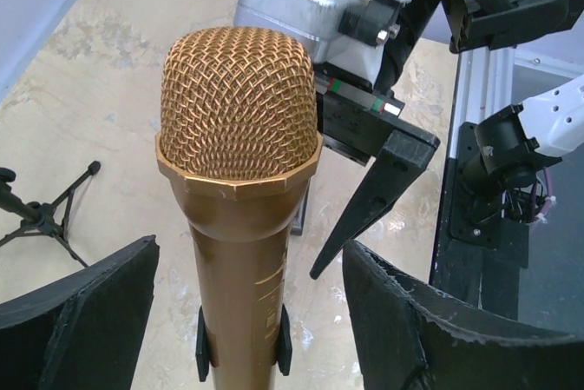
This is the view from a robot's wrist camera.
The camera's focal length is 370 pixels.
Question: To move the view from the knob at <3, 173> over to the microphone at <238, 138>, should the camera pan left or right?
Answer: right

Question: Which would survive longer if the image were gradually cropped from the left: the microphone at <238, 138> or the knob at <3, 173>?
Answer: the microphone

Question: If the arm drove the camera straight at either of the knob at <3, 173> or the microphone at <238, 138> at the same speed, which would leave more time to stop before impact?
Answer: the knob

Question: If a depth image from this camera shows near things brighter, would the knob at <3, 173> appear darker than the microphone at <238, 138>?
Answer: yes

